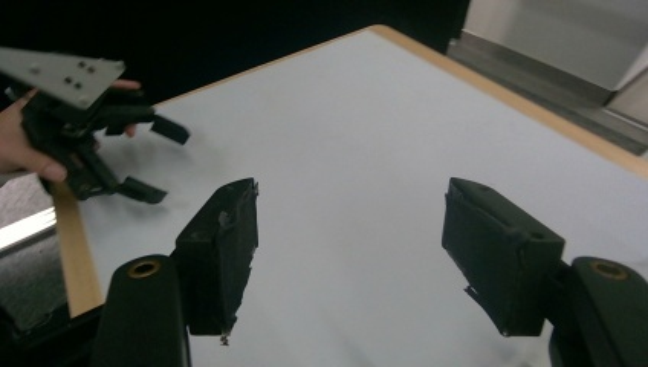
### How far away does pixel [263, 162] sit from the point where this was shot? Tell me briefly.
About 15.0 inches.

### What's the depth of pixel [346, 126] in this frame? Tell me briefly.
Roughly 16.4 inches.

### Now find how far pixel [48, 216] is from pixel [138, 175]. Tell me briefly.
Best guess: 41.0 inches.

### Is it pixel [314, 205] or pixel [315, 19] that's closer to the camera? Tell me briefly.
The closer one is pixel [314, 205].

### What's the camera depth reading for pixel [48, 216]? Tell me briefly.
That's 43.9 inches.

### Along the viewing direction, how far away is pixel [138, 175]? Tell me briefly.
14.7 inches.

